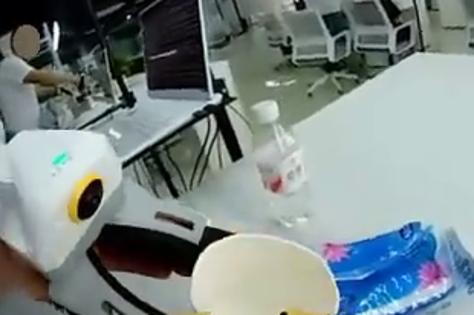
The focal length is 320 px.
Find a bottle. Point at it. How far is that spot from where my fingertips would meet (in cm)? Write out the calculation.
Where the fingertips would meet: at (265, 299), depth ≈ 12.8 cm
Bottle: at (279, 162), depth ≈ 38.6 cm
Ahead = object depth − fingertip depth = 38.6 − 12.8 = 25.8 cm
Right of the fingertips ≈ 3.7 cm
Down from the fingertips ≈ -6.1 cm
Total distance = √(ahead² + right² + down²) = √(25.8² + 3.7² + (-6.1)²) = 26.8 cm
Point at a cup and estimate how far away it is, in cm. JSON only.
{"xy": [251, 277], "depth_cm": 16.2}
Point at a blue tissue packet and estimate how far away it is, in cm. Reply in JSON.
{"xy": [401, 274], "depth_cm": 27.9}
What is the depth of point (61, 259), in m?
0.136
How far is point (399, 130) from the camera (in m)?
0.571
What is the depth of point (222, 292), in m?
0.155
